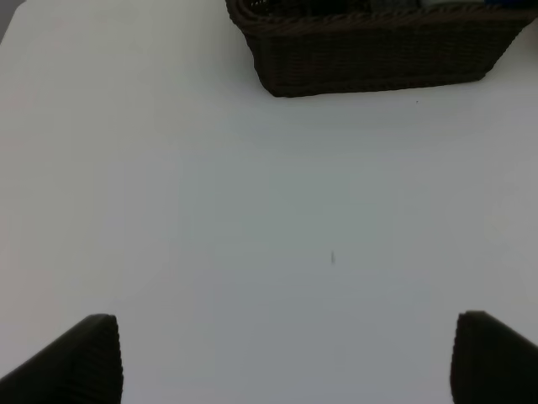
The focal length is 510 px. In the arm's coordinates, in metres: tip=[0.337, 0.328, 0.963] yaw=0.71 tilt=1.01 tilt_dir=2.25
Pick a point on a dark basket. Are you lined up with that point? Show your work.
Dark basket: at (370, 60)
Spot straight below the gripper: below the image
Offset right in the image ≈ 0.098 m
Offset up in the image ≈ 0.340 m
Image right, in the arm's axes = (cos(yaw), sin(yaw)) = (cos(0.71), sin(0.71)) = (0.758, 0.652)
Image up, in the arm's axes = (-sin(yaw), cos(yaw)) = (-0.652, 0.758)
Move = offset right × image right + offset up × image up = 0.098 × (0.758, 0.652) + 0.340 × (-0.652, 0.758) = (-0.147, 0.322) m
Target = tip + move = (0.337, 0.328) + (-0.147, 0.322) = (0.190, 0.650) m
Length of the move = √((-0.147)² + 0.322²) = 0.354 m
Lined up (within 0.02 m)? 0.354 ≥ 0.02, so no
